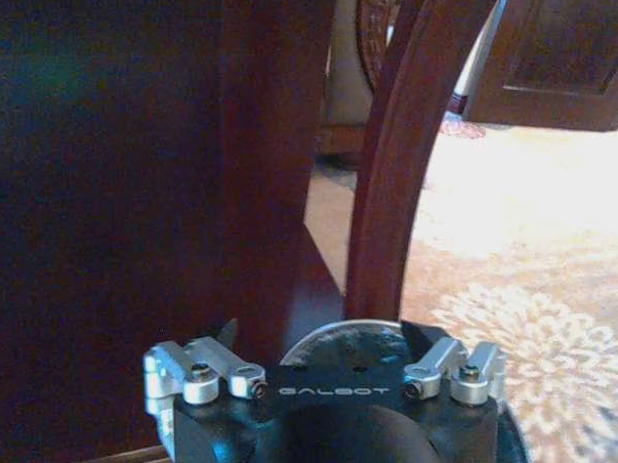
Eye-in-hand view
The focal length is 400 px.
[INFO] camera distance difference the spot at <489, 182> vs the spot at <573, 368>: 0.641m
[INFO] camera-to-curved leg near <387, 164> distance: 0.414m
[INFO] the spot at <553, 127> range from camera: 1.978m
[INFO] lens-to-spot at <301, 142> distance: 0.749m
[INFO] the spot at <459, 234> distance from viewpoint: 1.078m
[INFO] camera range to the spot at <538, 348>: 0.766m
[INFO] measured distance the spot at <489, 182> to the curved leg near <387, 164>: 1.104m
